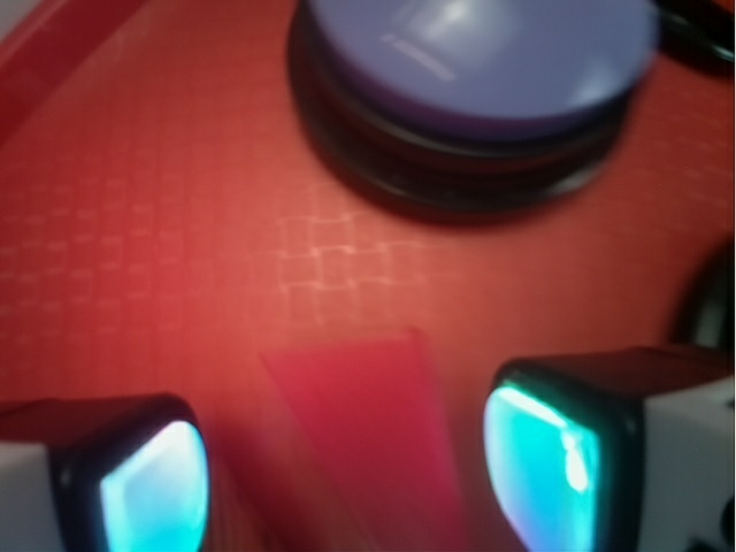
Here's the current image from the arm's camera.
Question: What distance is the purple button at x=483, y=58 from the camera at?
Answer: The depth is 6.5 cm.

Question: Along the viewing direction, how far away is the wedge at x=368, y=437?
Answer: About 8.5 cm.

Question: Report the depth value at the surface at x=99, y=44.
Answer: About 10.8 cm.

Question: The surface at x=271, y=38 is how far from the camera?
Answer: It's roughly 10.5 cm from the lens.

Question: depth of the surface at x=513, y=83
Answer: Roughly 6.5 cm.

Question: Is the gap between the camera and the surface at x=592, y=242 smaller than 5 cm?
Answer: No.

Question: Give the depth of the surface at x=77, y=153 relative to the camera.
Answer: It's 10.1 cm away.

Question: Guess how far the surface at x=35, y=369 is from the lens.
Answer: Close to 9.1 cm.

